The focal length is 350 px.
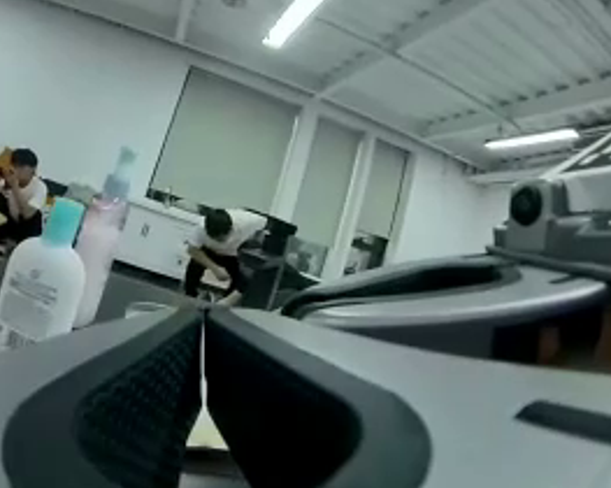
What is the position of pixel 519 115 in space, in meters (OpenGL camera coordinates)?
(2.400, 1.237, -3.639)

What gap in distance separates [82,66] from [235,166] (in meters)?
2.191

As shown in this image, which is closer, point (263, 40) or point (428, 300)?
point (428, 300)

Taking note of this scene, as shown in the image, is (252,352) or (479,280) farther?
(479,280)

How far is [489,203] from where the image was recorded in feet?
17.958

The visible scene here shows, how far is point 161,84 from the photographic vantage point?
347.4 centimetres

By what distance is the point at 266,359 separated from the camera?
8.7 centimetres

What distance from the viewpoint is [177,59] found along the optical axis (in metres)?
3.505

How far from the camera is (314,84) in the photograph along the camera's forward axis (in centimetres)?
404.0

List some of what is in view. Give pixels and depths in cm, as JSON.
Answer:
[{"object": "bottles", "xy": [45, 286], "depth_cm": 19.7}]

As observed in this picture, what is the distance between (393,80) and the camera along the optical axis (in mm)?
3673

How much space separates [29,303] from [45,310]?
0.042 ft

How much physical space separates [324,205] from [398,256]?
1258 mm

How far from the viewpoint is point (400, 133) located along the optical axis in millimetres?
4861

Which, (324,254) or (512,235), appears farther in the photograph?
(324,254)

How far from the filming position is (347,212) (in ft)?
15.680

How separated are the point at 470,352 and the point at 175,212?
3.499m

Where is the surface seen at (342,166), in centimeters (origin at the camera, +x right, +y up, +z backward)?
(51.2, 100.2, -470.0)
